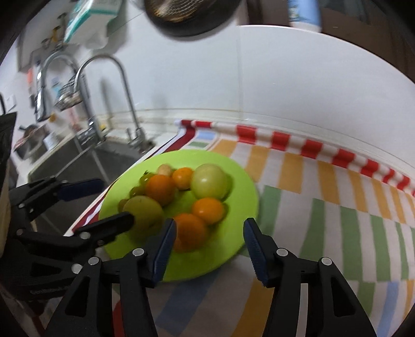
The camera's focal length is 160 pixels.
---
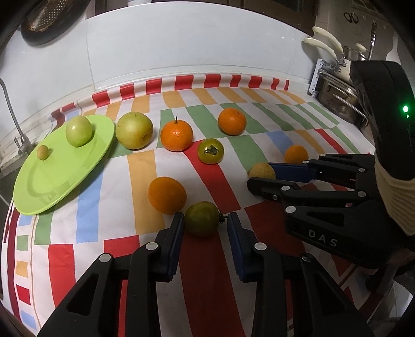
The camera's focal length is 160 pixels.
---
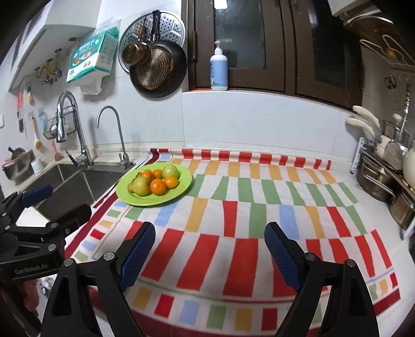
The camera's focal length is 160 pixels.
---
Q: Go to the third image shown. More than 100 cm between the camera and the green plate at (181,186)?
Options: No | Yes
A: No
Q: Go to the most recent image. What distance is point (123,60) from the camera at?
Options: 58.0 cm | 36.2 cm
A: 36.2 cm
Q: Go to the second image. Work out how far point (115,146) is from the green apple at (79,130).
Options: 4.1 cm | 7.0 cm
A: 7.0 cm
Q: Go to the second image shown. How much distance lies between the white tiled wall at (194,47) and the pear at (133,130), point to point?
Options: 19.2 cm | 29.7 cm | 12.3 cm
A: 29.7 cm
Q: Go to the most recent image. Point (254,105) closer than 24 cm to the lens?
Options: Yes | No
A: No
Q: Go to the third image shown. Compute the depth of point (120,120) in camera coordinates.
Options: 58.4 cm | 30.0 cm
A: 58.4 cm
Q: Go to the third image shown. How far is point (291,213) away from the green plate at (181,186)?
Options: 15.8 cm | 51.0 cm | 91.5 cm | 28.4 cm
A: 28.4 cm
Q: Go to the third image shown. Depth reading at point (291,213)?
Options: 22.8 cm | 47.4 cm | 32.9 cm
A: 32.9 cm
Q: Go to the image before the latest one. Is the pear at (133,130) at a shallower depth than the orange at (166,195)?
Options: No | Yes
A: No
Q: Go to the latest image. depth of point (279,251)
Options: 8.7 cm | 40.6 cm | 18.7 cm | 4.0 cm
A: 8.7 cm
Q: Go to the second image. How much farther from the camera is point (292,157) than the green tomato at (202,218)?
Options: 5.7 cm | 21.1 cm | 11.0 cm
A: 5.7 cm
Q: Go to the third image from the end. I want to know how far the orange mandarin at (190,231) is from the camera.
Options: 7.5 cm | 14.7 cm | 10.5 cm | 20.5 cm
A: 14.7 cm
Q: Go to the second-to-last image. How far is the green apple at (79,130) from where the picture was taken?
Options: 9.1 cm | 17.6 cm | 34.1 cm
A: 17.6 cm
